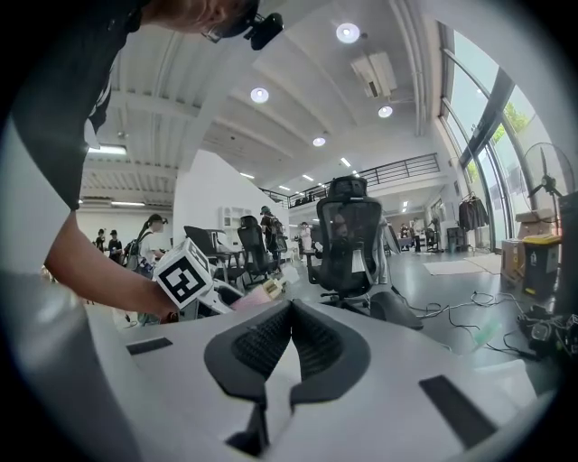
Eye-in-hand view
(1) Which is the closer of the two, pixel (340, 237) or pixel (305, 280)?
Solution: pixel (340, 237)
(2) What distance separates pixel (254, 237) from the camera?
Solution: 2.00 metres
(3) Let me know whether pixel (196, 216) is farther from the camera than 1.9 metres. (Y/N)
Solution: Y
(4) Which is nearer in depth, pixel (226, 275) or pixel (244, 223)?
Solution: pixel (226, 275)
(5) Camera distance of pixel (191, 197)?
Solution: 2.76 metres
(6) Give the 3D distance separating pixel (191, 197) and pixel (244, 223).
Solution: 1.97 metres
